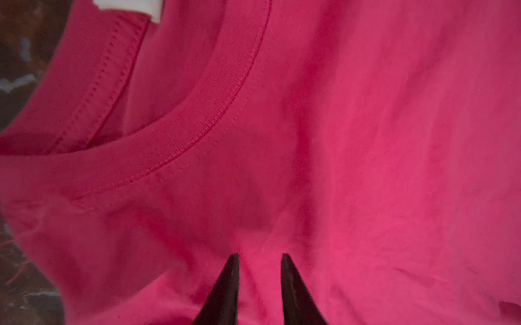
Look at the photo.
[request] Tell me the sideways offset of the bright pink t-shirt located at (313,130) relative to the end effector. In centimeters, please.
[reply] right 3.2 centimeters
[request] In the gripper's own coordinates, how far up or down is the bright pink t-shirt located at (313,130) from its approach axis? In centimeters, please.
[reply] up 5.6 centimeters
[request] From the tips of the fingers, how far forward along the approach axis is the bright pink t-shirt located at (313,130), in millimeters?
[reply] 39 millimeters
